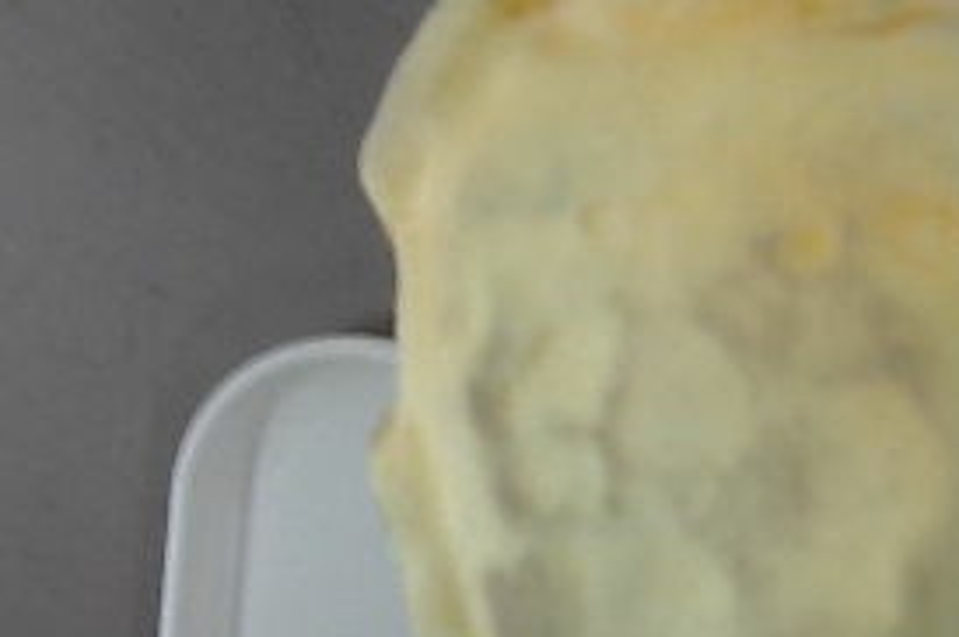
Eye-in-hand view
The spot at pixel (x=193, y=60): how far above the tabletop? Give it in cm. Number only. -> 0.0
